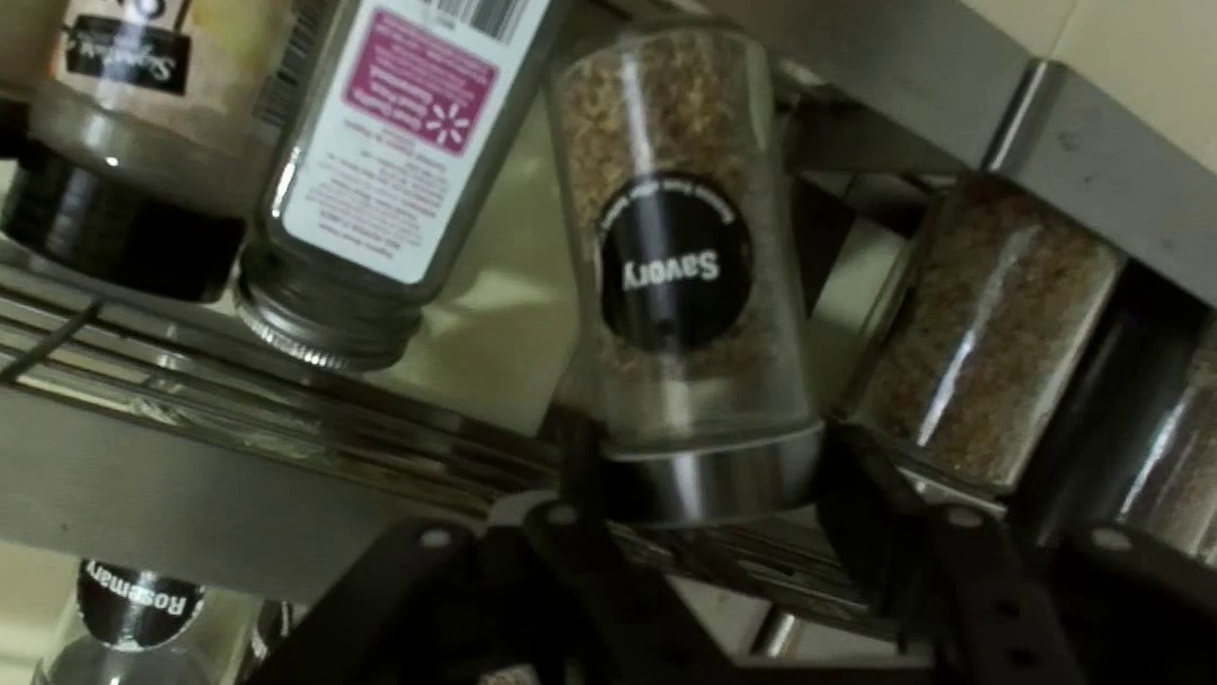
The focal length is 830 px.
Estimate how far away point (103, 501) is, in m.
0.132
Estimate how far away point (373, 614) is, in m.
0.100
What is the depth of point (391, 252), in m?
0.172
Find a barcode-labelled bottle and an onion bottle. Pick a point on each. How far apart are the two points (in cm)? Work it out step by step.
Barcode-labelled bottle: at (404, 147), depth: about 16.3 cm
Onion bottle: at (156, 123), depth: about 15.5 cm
Gap in the image plane: about 4.5 cm
Depth gap = 16.3 - 15.5 = 0.8 cm
Straight-line distance = sqrt(gap in the image plane^2 + depth gap^2) = sqrt(4.5^2 + 0.8^2) = 4.6 cm
